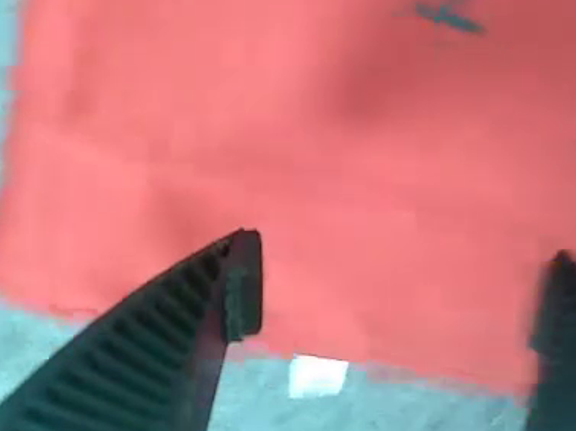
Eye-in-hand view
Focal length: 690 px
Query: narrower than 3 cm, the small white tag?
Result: yes
